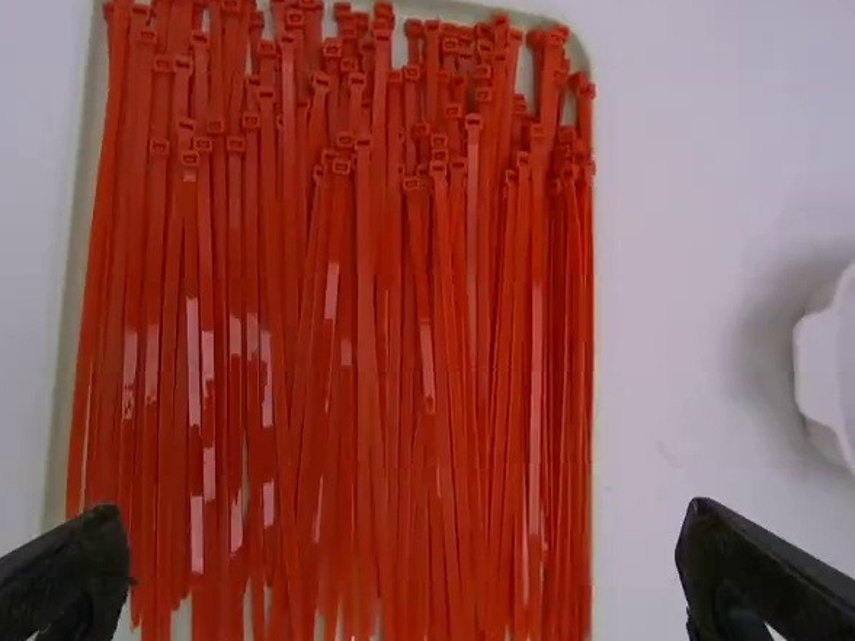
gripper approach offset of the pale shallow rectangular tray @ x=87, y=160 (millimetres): 201
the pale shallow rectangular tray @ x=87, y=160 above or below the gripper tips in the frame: above
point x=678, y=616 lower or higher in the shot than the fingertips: lower
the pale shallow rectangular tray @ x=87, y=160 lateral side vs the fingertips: left
